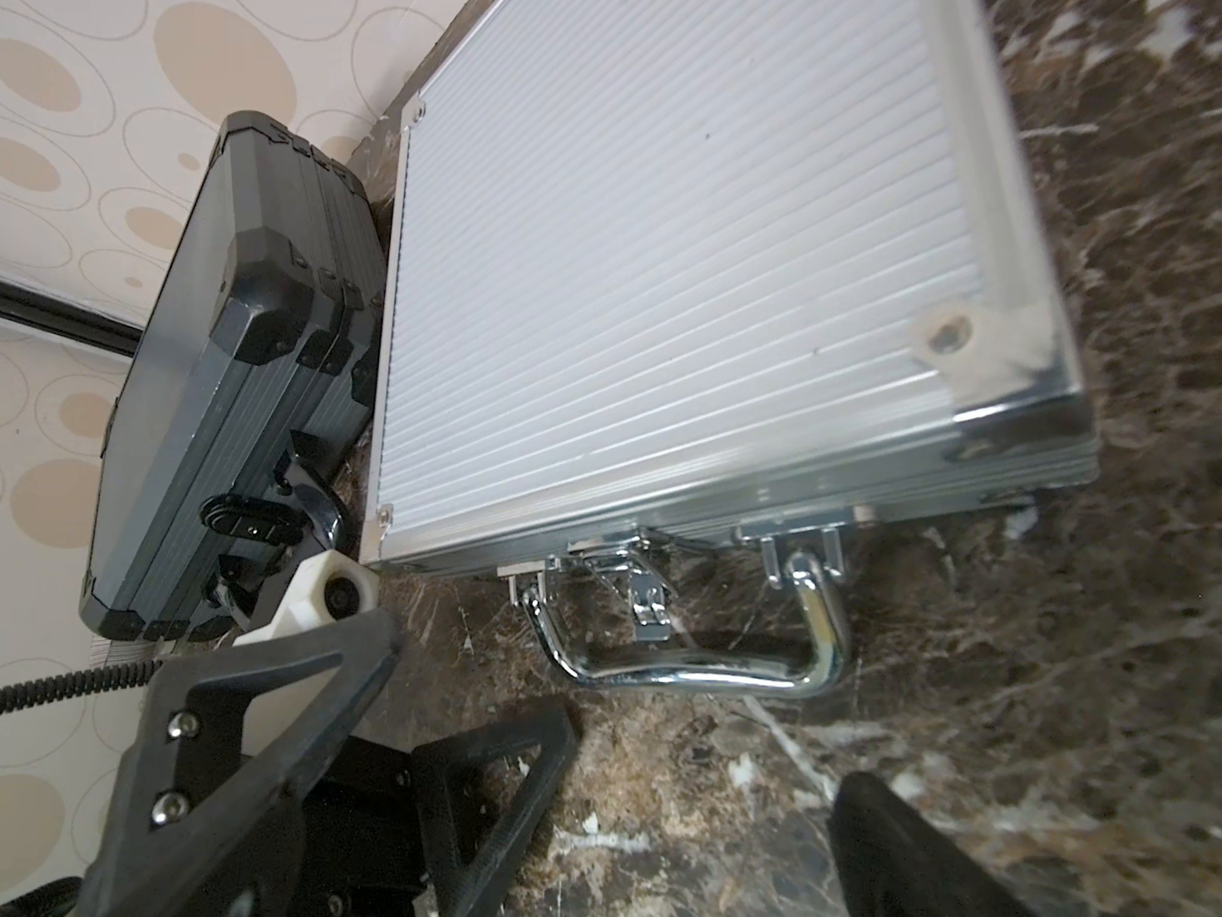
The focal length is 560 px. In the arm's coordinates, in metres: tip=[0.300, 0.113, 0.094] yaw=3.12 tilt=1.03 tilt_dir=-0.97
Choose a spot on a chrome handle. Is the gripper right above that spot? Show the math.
Chrome handle: pixel (715, 671)
Where the gripper would land: (783, 758)
Error right in the picture ≈ -0.013 m
Error up in the picture ≈ 0.021 m
Picture right, in the arm's axes = (cos(yaw), sin(yaw)) = (cos(3.12), sin(3.12)) = (-1.000, 0.022)
Picture up, in the arm's axes = (-sin(yaw), cos(yaw)) = (-0.022, -1.000)
Move = error right · picture right + error up · picture up = -0.013 · (-1.000, 0.022) + 0.021 · (-0.022, -1.000) = (0.013, -0.021) m
Goal = tip + move = (0.300, 0.113) + (0.013, -0.021) = (0.313, 0.092) m
Length of the move = √(0.013² + (-0.021)²) = 0.025 m
Lined up (within 0.02 m)? 0.025 ≥ 0.02, so no
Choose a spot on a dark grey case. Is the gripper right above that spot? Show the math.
Dark grey case: pixel (255, 367)
Where the gripper would land: (783, 758)
Error right in the picture ≈ -0.235 m
Error up in the picture ≈ 0.166 m
Picture right, in the arm's axes = (cos(yaw), sin(yaw)) = (cos(3.12), sin(3.12)) = (-1.000, 0.022)
Picture up, in the arm's axes = (-sin(yaw), cos(yaw)) = (-0.022, -1.000)
Move = error right · picture right + error up · picture up = -0.235 · (-1.000, 0.022) + 0.166 · (-0.022, -1.000) = (0.231, -0.171) m
Goal = tip + move = (0.300, 0.113) + (0.231, -0.171) = (0.531, -0.058) m
Length of the move = √(0.231² + (-0.171)²) = 0.287 m
Lined up (within 0.02 m)? 0.287 ≥ 0.02, so no
